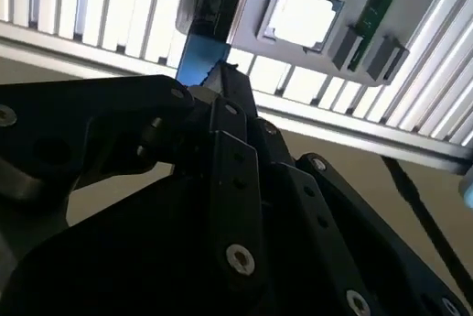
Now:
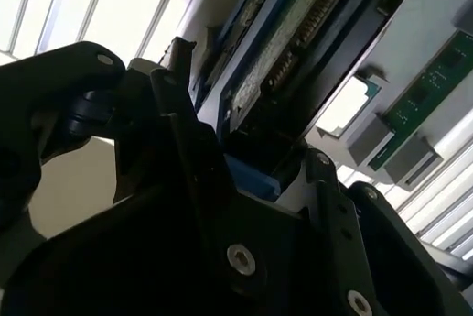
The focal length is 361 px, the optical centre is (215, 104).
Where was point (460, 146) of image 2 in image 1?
[433, 37]
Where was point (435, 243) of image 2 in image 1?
[432, 134]
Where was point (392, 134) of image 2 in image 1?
[361, 38]
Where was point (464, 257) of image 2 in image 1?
[463, 144]
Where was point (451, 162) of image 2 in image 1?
[429, 54]
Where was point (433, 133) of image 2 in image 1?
[402, 34]
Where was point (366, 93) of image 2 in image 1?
[332, 9]
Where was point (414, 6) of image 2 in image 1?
out of view
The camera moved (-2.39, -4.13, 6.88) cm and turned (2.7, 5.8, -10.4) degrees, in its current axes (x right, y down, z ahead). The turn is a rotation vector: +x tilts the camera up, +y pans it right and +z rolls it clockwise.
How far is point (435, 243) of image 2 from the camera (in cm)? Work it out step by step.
In image 1: (432, 134)
Lens distortion: small
With the camera's turn undone = (432, 134) rotated by (-2.7, -5.8, 10.4) degrees = (377, 183)
Disparity in y = 183 − 243 = -60 px
Pixels from centre = 183 − 104 = 79 px
Depth = (focal length × move down − pixels from centre × move ahead) ÷ disparity = (361 × (-4.13) − 79 × 6.88) ÷ (-60) = (-1490.93 − 543.52) ÷ (-60) = -2034.45 ÷ (-60) = 33.9 cm
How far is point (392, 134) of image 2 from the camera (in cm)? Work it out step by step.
In image 1: (361, 38)
Lens distortion: small
With the camera's turn undone = (361, 38) rotated by (-2.7, -5.8, 10.4) degrees = (327, 80)
Disparity in x = 327 − 392 = -65 px
Pixels from centre = 327 − 215 = 112 px
Depth = (focal length × move right − pixels from centre × move ahead) ÷ disparity = (361 × (-2.39) − 112 × 6.88) ÷ (-65) = (-862.79 − 770.56) ÷ (-65) = -1633.35 ÷ (-65) = 25.1 cm
